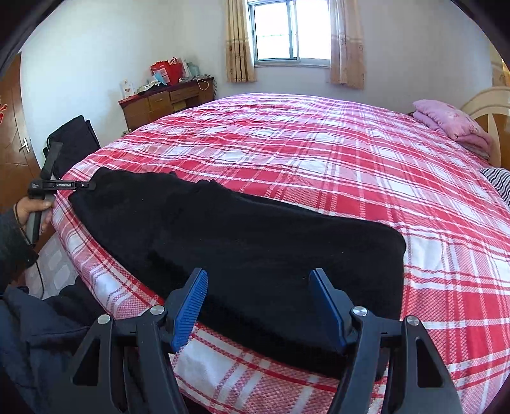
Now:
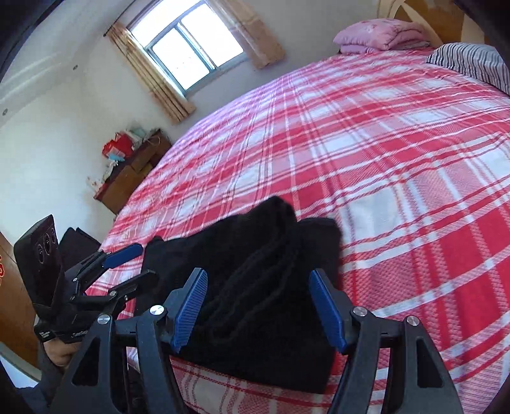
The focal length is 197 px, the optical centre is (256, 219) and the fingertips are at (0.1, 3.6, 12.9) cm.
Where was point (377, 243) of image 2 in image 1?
[425, 274]
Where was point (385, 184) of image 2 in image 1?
[437, 238]
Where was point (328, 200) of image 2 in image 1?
[392, 224]
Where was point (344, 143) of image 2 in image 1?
[405, 190]
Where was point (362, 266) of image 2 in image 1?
[413, 285]
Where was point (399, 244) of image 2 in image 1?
[439, 282]
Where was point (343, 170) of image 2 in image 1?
[405, 210]
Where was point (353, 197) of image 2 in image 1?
[414, 234]
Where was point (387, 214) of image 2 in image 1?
[434, 259]
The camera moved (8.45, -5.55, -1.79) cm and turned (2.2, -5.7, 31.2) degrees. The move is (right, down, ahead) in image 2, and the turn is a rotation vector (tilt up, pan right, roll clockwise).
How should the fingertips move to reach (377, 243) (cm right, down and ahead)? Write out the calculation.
Match in image 1: (425, 274)
Lens distortion: too large to triangulate
Depth by eye ≈ 12.9 cm
Right of the camera ≈ 9.2 cm
Down from the camera ≈ 1.8 cm
Offset = (right, down, depth) − fingertips = (9.2, 1.8, 12.9) − (0.1, 3.6, 12.9) = (9.1, -1.8, 0.0) cm
Would closing now pinch that exact spot? no
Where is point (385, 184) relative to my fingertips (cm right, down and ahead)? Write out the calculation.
Match in image 1: (437, 238)
Lens distortion: too large to triangulate
Depth by eye ≈ 15.2 cm
Right of the camera ≈ 12.0 cm
Down from the camera ≈ -3.3 cm
Offset = (right, down, depth) − fingertips = (12.0, -3.3, 15.2) − (0.1, 3.6, 12.9) = (11.9, -6.9, 2.3) cm
Would closing now pinch that exact spot? no
